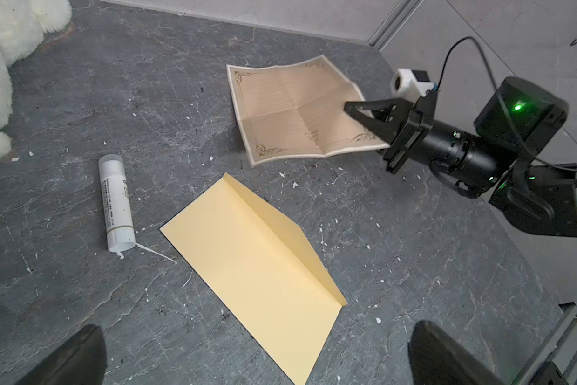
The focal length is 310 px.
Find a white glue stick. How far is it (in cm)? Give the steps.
Pixel: (117, 210)
Opposite edges: (111, 155), (122, 251)
Apparent size = √((122 − 111)² + (251 − 155)²) = 97 px
True size ≈ 9.9 cm
Depth = focal length × true size ÷ apparent size = 310 × 9.9 ÷ 97 = 31.6 cm
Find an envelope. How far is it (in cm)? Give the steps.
Pixel: (247, 250)
Opposite edges: (200, 195), (325, 339)
Apparent size = √((325 − 200)² + (339 − 195)²) = 191 px
True size ≈ 21.9 cm
Depth = focal length × true size ÷ apparent size = 310 × 21.9 ÷ 191 = 35.5 cm
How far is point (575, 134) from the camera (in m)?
0.620
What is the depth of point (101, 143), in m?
0.373
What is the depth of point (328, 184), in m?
0.509
